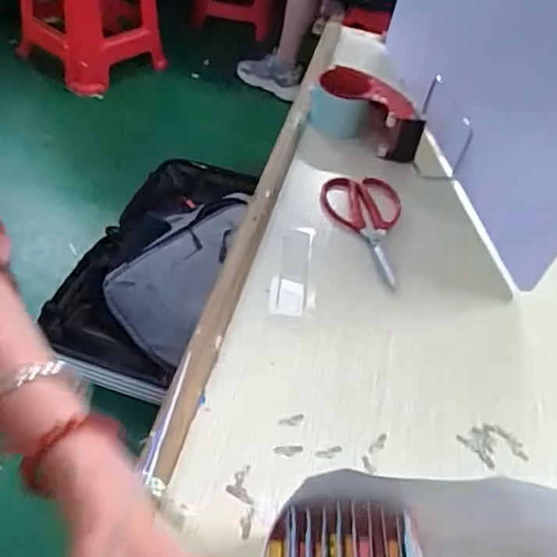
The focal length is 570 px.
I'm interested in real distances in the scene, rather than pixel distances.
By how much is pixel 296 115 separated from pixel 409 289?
0.33 m

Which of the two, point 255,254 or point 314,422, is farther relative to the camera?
point 255,254

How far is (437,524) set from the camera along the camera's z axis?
1.354 feet

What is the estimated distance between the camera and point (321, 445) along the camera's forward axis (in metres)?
0.48

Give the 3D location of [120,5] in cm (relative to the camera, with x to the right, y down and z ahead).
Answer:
(-67.1, -116.2, 242.4)

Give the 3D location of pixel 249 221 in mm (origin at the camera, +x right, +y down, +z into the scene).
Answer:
(-33, -63, 637)

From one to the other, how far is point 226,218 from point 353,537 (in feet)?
3.04

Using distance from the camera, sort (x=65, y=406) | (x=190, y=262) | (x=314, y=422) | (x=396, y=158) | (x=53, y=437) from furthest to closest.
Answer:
(x=190, y=262) → (x=396, y=158) → (x=314, y=422) → (x=65, y=406) → (x=53, y=437)

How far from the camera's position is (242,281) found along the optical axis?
57.7 centimetres

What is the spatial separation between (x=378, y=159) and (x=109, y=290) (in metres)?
0.71

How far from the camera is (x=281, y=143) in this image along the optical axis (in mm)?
742

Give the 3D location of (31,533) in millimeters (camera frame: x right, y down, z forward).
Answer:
(-233, 240, 538)

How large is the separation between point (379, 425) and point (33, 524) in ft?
1.11

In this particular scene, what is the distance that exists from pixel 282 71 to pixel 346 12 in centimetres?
50.2

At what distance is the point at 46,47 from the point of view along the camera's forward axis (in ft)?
6.89

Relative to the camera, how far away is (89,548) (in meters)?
0.25

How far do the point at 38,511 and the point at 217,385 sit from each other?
217 mm

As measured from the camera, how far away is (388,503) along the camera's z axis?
385mm

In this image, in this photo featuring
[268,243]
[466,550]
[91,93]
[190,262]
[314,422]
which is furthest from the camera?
[91,93]

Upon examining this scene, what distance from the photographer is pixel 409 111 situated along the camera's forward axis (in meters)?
0.73

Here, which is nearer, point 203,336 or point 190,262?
point 203,336

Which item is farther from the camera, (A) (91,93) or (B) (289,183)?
(A) (91,93)

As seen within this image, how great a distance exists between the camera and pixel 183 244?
1.26m
